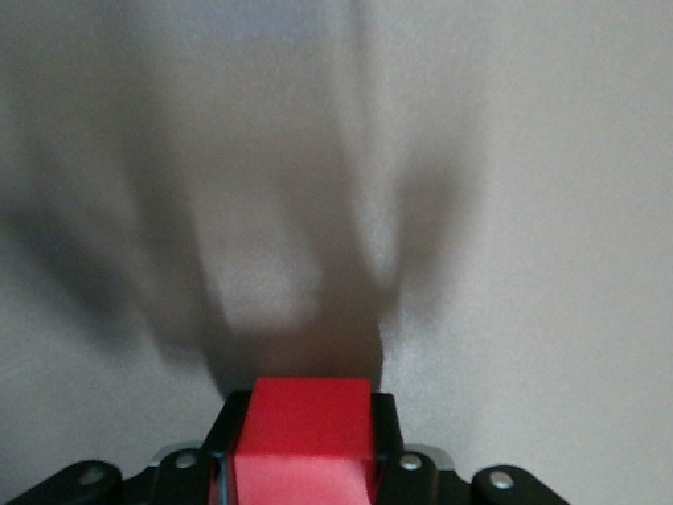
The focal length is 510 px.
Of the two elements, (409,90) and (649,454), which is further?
(649,454)

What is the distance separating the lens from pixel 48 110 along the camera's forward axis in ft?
0.407

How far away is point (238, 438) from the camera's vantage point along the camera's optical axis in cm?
13.7

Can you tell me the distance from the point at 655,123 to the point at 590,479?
0.122 metres

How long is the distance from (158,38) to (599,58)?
0.105 m

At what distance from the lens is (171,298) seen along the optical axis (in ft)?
0.475

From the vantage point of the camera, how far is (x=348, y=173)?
131 mm

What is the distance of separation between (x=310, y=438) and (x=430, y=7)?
0.356ft

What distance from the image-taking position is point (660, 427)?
0.168 meters

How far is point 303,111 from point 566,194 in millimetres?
72

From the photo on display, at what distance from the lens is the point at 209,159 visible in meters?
0.129

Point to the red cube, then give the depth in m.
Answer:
(303,467), 0.124 m

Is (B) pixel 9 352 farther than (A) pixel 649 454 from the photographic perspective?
No

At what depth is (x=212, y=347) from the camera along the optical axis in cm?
15.1

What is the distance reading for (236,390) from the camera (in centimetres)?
15.8

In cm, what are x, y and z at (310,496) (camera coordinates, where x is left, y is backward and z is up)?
(0.7, -12.6, -6.0)

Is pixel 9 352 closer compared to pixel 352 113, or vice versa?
pixel 352 113

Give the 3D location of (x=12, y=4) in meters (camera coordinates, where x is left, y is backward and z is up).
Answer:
(0.074, -0.117, 0.057)
